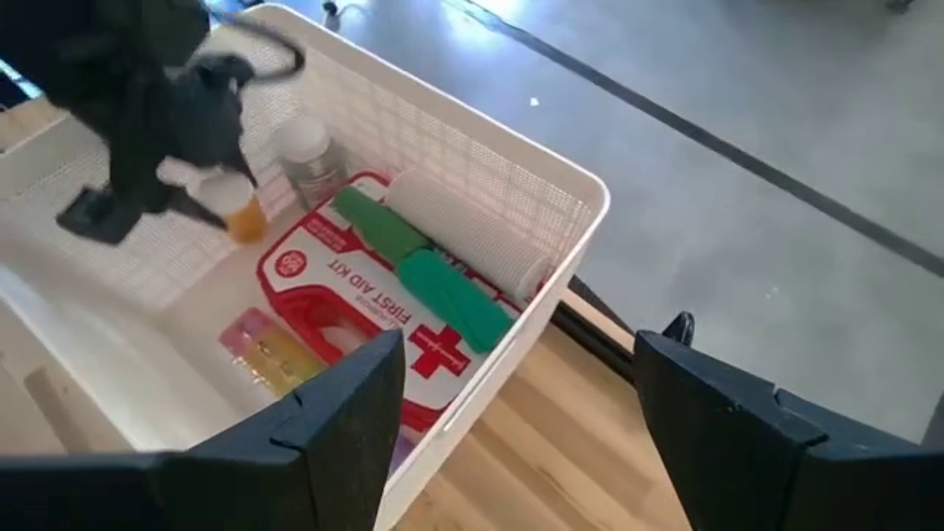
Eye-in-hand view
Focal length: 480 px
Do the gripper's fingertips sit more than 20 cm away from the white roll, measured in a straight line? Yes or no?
yes
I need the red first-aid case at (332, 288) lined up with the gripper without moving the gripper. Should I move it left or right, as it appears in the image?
right
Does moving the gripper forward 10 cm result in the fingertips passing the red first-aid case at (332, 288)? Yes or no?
no
